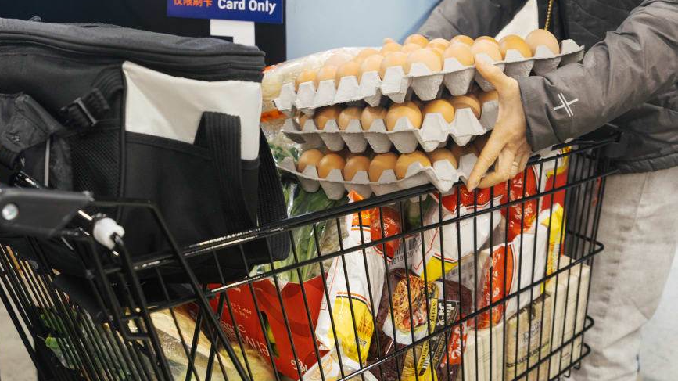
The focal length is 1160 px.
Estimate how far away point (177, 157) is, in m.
1.123
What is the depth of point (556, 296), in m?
1.506
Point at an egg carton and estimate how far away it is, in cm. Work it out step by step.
Location: (418, 82)
Opposite edges: (273, 102), (581, 55)
Span in the image = √((581 - 273)² + (102 - 55)²) = 312 px
Actual span ≈ 35.7 cm
Distance = focal length · actual span / span in the image = 1160 · 35.7 / 312 = 132.7 cm
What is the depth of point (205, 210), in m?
1.151
